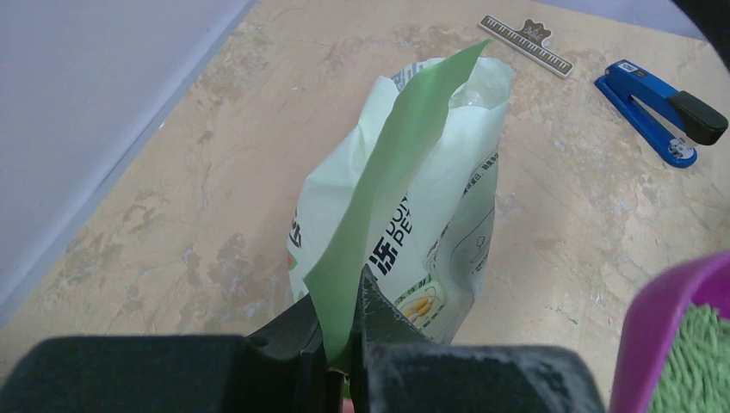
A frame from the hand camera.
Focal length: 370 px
Work out how far the point at [575, 272] is from the point at [220, 323]. Answer in centimeters. Answer in a sentence.
It's about 37.9 centimetres.
Verify: the point at [335, 46] has smaller depth from the camera than the point at [523, 324].
No
In terms of distance to the camera, which is greater: the point at [220, 323] or the point at [603, 116]? Answer in a sentence.
The point at [603, 116] lies farther out.
what is distance between the point at [603, 116] and the point at [130, 20]
Answer in centimeters. Answer in a sentence.
The distance is about 60.1 centimetres.
How far into the scene is the point at [575, 272], counting from the camera in centimeters? Tell me briefly.
Looks like 39.3 centimetres.
Find out if the point at [130, 20] is farther than 30 centimetres from the camera
Yes
Range to the point at [628, 195] in centimeters? Tell me briefly.
Looks like 42.6 centimetres.
